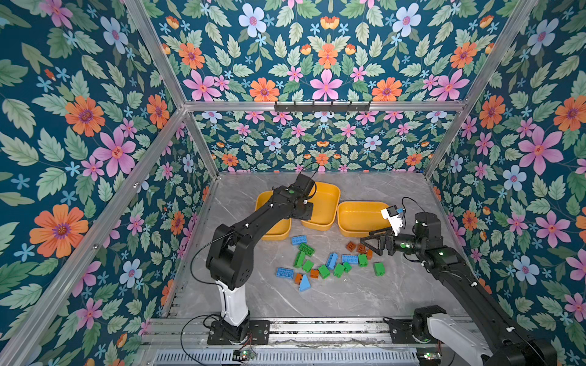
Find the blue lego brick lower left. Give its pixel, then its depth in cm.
(289, 274), 86.3 cm
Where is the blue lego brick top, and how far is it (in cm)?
(297, 240), 95.6 cm
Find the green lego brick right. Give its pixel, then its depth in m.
(379, 269), 0.891 m
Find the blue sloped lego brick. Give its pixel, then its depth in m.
(304, 285), 0.830 m
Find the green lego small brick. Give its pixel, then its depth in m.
(339, 268), 0.869 m
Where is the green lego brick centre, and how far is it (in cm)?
(362, 258), 89.6 cm
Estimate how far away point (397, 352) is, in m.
0.72
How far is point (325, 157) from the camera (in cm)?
118.3
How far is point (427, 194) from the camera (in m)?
1.13
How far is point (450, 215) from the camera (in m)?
1.08
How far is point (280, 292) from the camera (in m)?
0.84
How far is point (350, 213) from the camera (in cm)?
105.8
